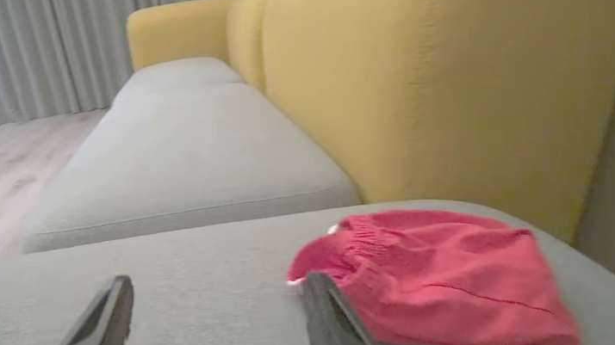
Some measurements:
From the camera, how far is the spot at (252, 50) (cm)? 174.7
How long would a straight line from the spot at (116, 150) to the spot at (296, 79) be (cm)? 50.4
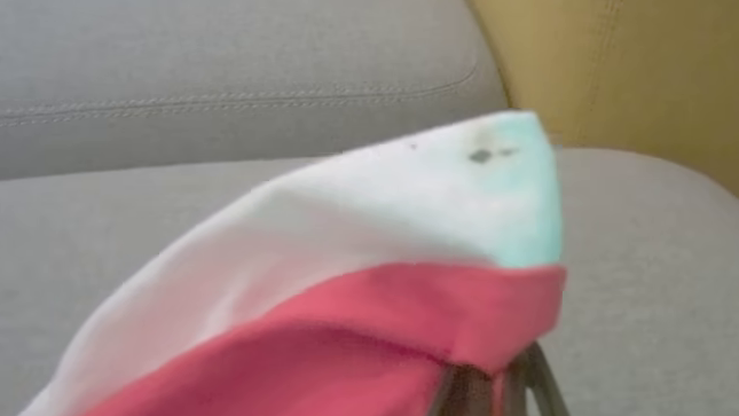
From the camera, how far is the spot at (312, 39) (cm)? 48.4
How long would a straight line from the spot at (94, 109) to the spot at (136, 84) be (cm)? 3.3
